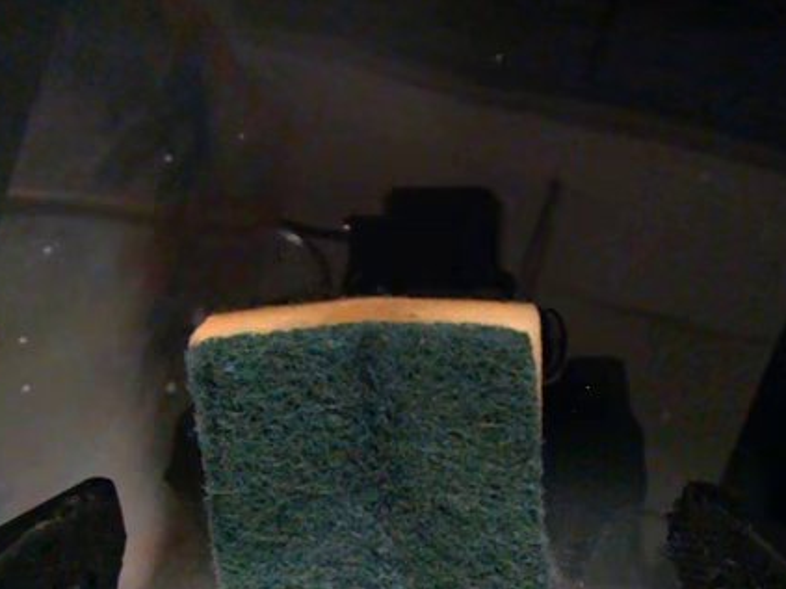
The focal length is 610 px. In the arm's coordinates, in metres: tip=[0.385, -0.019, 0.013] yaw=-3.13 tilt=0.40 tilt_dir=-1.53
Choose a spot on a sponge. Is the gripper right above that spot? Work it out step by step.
Sponge: pixel (370, 450)
Spot straight below the gripper: (390, 516)
Error right in the picture ≈ -0.003 m
Error up in the picture ≈ 0.012 m
Picture right, in the arm's axes = (cos(yaw), sin(yaw)) = (cos(-3.13), sin(-3.13)) = (-1.000, -0.012)
Picture up, in the arm's axes = (-sin(yaw), cos(yaw)) = (0.012, -1.000)
Move = error right * picture right + error up * picture up = -0.003 * (-1.000, -0.012) + 0.012 * (0.012, -1.000) = (0.003, -0.012) m
New position = tip + move = (0.385, -0.019) + (0.003, -0.012) = (0.388, -0.031) m
Length of the move = sqrt(0.003^2 + (-0.012)^2) = 0.012 m
Lined up (within 0.02 m)? 0.012 < 0.02, so yes
